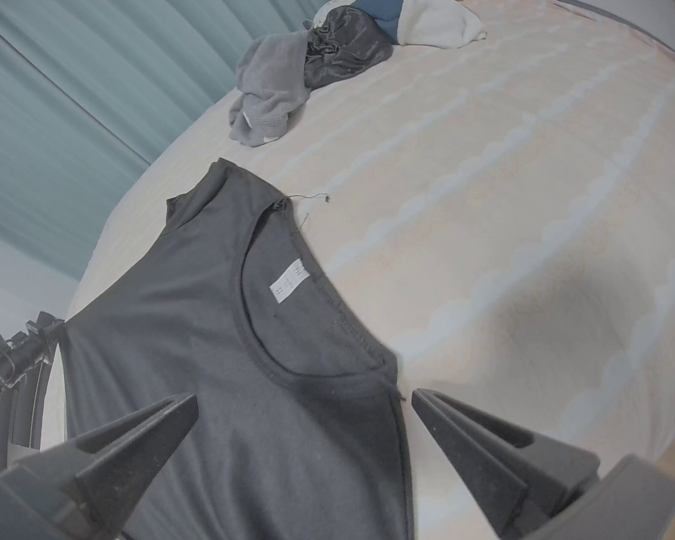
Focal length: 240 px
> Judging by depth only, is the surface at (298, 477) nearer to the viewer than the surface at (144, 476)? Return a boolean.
false
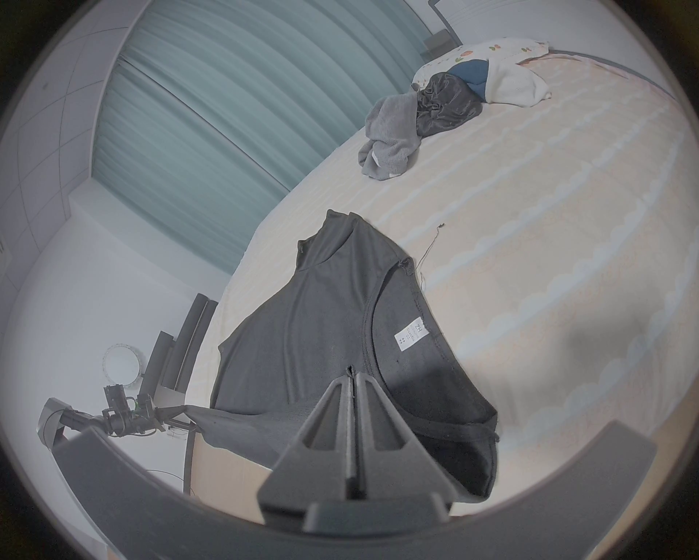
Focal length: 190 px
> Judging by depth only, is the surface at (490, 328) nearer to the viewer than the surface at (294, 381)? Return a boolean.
true
